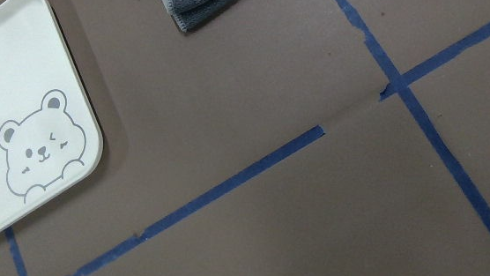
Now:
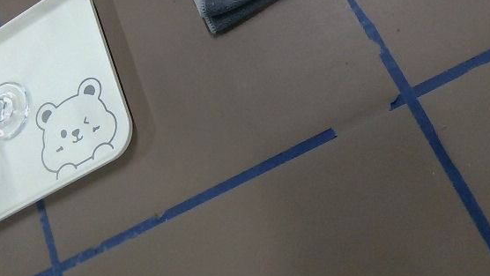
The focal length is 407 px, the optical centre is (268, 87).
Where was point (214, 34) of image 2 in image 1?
[185, 33]
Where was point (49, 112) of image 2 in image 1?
[12, 130]
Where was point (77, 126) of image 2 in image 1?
[42, 144]
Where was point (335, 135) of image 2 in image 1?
[323, 132]
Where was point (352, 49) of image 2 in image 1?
[334, 38]
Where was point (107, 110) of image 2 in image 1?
[74, 124]
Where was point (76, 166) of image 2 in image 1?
[44, 187]
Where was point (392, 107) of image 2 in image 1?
[382, 97]
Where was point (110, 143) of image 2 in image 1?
[80, 159]
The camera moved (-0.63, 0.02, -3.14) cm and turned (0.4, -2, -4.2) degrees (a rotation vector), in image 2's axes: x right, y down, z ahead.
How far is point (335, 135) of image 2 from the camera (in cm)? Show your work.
Same point in image 1: (323, 132)
Lens distortion: small
With the camera's turn undone = (323, 132) rotated by (-0.4, 2, 4.2) degrees = (334, 140)
Shift in y = 140 − 135 = 5 px, too small to triangulate
Estimated depth ≈ 36.7 cm
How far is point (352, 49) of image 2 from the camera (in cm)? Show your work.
Same point in image 1: (334, 38)
Lens distortion: small
With the camera's turn undone = (334, 38) rotated by (-0.4, 2, 4.2) degrees = (352, 46)
Shift in y = 46 − 49 = -3 px, too small to triangulate
Estimated depth ≈ 37.9 cm
